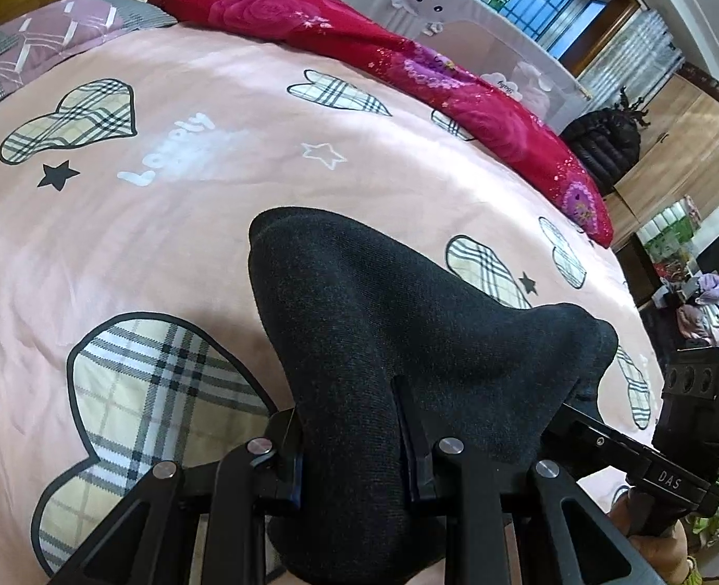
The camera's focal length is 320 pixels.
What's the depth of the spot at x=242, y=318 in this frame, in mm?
218 millimeters
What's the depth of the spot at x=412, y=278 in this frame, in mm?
148 millimeters
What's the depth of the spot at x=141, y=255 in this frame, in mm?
202 millimeters
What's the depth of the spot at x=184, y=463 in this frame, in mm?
146 millimeters
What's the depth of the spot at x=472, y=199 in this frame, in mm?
510 millimeters
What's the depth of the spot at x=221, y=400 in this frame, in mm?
180 millimeters
